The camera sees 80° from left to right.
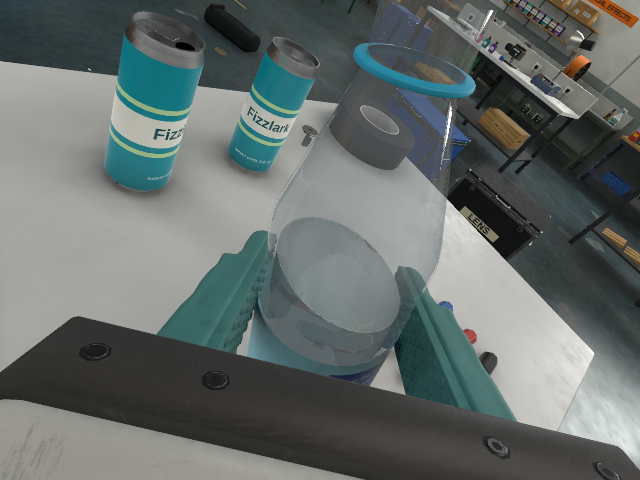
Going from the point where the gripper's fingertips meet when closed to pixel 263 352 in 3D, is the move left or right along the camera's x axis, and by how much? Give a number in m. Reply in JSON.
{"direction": "left", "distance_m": 0.028}

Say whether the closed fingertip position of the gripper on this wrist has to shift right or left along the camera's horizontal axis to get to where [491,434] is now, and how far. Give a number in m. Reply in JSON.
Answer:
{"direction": "right", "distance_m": 0.026}

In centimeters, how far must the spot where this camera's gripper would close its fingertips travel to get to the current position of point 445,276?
38.0

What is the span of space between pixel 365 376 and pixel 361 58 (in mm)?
109

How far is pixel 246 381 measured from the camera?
0.067 meters

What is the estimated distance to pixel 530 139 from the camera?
3982 mm

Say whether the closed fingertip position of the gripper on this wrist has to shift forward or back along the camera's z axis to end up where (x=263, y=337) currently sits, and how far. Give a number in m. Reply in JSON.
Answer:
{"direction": "back", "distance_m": 0.041}

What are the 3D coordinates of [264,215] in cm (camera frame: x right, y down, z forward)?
(-6.2, -2.8, 42.9)

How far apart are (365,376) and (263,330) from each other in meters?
0.042

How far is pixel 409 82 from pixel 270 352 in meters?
0.104

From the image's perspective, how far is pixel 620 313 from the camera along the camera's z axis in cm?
336.8

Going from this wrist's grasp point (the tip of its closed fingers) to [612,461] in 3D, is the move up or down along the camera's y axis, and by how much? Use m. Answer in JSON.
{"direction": "down", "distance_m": 0.026}

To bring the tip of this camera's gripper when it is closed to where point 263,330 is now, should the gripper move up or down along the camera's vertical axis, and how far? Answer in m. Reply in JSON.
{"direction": "down", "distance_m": 0.018}

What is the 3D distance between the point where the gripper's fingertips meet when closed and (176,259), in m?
0.198

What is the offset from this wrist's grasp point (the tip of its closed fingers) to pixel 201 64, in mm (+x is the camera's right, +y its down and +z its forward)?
(-99, -154, 115)

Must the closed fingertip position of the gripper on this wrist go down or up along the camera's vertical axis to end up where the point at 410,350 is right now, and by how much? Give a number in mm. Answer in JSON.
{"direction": "down", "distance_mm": 24}

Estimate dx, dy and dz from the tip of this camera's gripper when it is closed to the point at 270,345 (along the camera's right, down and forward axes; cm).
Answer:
(-2.4, 2.3, -4.4)

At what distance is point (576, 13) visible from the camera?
608.8 cm

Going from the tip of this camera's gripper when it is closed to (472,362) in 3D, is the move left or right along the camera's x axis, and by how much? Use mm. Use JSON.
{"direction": "right", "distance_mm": 40}

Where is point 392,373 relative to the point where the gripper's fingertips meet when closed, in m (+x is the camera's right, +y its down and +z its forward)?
(0.063, 0.112, 0.180)
